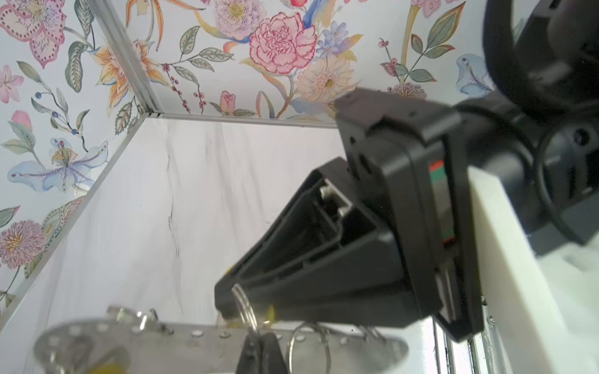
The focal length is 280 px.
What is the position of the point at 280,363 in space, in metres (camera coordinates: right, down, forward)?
(-0.006, 0.046, 0.078)

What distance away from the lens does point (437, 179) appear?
9.7 cm

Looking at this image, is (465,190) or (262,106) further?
(262,106)

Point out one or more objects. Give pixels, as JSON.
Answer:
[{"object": "flat grey-silver metal keyring", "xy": [176, 348]}, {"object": "thin wire ring", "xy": [247, 309]}]

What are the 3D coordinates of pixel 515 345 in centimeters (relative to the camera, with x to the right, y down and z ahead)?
(5.5, 3.9, 8.2)

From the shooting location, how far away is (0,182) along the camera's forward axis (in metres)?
0.462

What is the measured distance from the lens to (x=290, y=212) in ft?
0.467

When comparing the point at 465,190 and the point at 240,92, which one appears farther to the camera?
the point at 240,92

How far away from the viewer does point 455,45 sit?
2.025 ft

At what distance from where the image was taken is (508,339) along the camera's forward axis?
3.50 inches

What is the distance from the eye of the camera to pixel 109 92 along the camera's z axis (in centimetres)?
69.0

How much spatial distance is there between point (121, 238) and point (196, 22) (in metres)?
0.482

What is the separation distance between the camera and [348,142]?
126 millimetres

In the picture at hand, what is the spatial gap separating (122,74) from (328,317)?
856mm

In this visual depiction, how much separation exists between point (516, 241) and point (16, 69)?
74.4 centimetres

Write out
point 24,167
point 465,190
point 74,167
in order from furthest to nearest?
point 74,167
point 24,167
point 465,190

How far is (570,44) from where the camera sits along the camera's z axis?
0.111 m

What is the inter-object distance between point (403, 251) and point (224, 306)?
7.6 centimetres
